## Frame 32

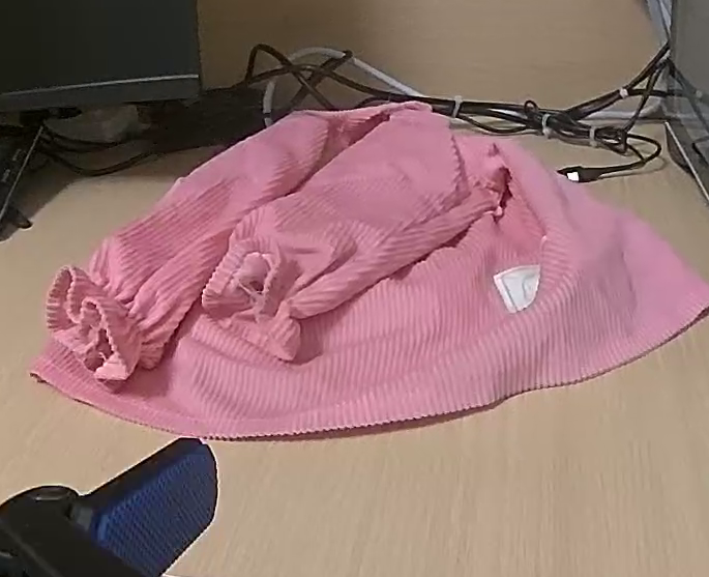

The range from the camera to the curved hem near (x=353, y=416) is 13.3 in.
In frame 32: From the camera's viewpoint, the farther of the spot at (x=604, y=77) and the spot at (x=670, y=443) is the spot at (x=604, y=77).
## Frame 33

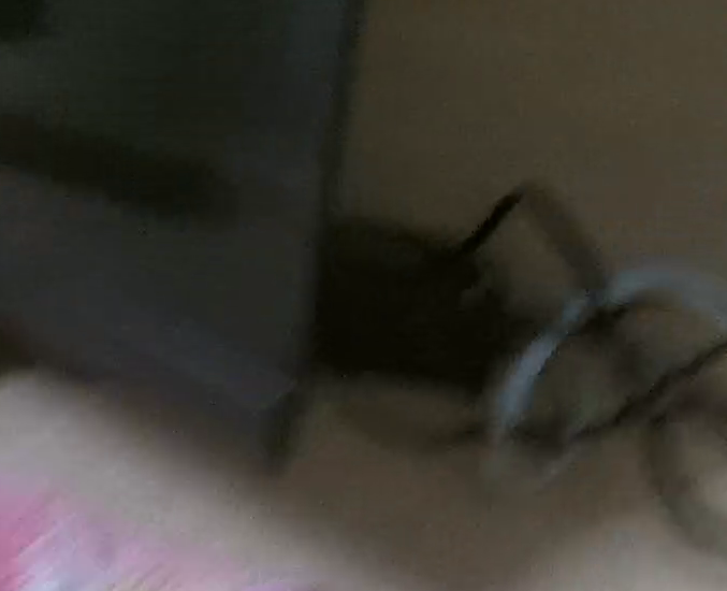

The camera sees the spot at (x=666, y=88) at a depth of 10.9 in.
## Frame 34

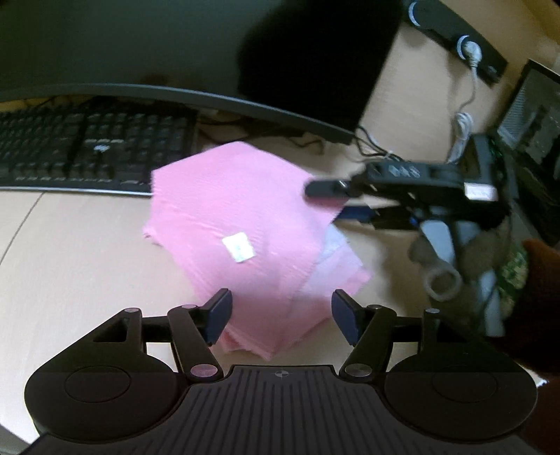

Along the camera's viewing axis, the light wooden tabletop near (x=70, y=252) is 7.3 in out.
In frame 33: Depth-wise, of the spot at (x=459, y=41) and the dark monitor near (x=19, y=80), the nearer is the dark monitor near (x=19, y=80).
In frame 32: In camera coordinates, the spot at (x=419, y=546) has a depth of 11.0 in.
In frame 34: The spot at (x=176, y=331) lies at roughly 3.2 in from the camera.
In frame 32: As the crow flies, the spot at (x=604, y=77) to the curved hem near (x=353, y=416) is 19.0 in.
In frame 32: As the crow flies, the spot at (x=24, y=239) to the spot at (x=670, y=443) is 19.2 in.
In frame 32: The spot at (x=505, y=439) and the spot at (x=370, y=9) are 19.5 in apart.
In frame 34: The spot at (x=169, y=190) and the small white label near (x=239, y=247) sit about 3.1 in from each other.
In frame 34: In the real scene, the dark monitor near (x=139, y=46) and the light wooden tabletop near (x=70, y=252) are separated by 8.6 in, point to point.
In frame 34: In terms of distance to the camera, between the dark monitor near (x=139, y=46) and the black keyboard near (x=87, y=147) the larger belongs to the black keyboard.
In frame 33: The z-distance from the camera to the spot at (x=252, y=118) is 5.0 in.
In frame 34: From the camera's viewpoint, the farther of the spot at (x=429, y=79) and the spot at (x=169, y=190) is the spot at (x=429, y=79).
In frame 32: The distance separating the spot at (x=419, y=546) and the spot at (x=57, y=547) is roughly 8.5 in.
